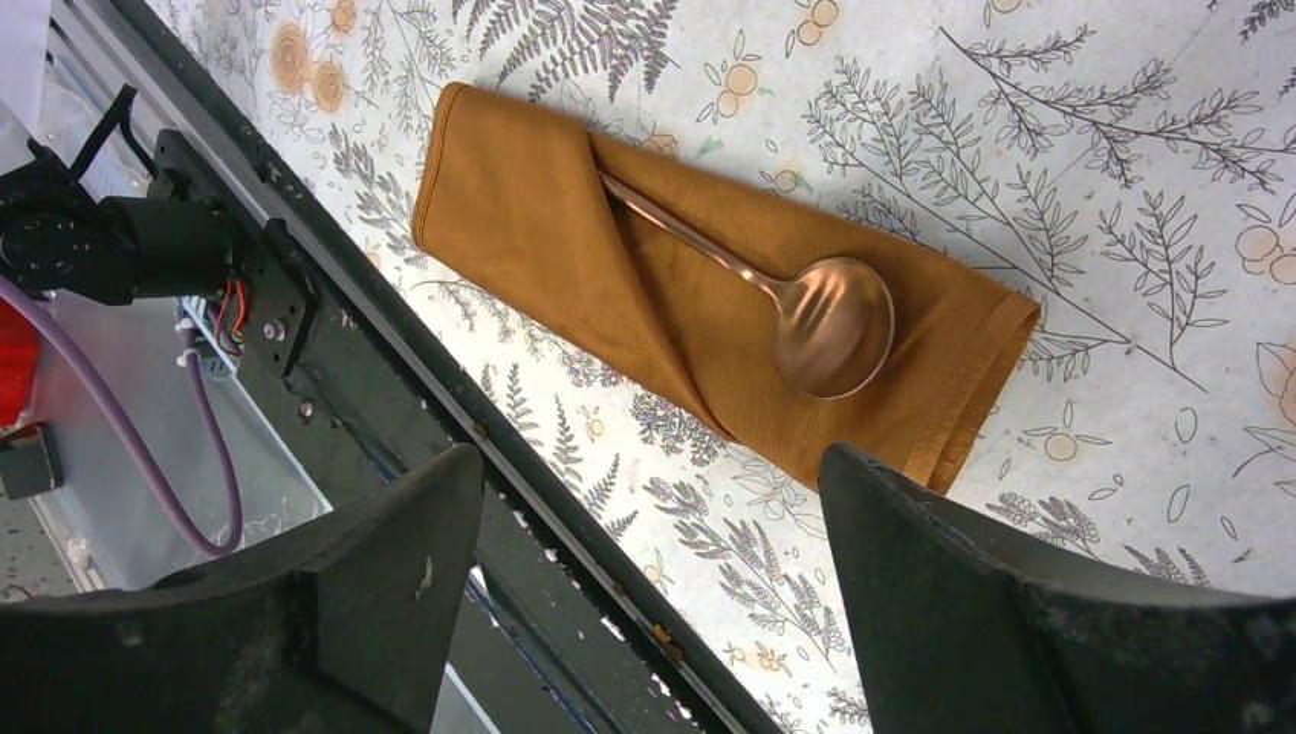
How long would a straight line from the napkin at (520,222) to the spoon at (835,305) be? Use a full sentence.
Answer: A string stretched from the napkin at (520,222) to the spoon at (835,305) would measure 0.145 meters.
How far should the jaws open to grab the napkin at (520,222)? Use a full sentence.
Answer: A gripper closing on the napkin at (520,222) needs an opening of about 0.088 meters.
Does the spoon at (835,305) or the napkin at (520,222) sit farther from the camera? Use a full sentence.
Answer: Between the napkin at (520,222) and the spoon at (835,305), the one that lies farther from the camera is the napkin.
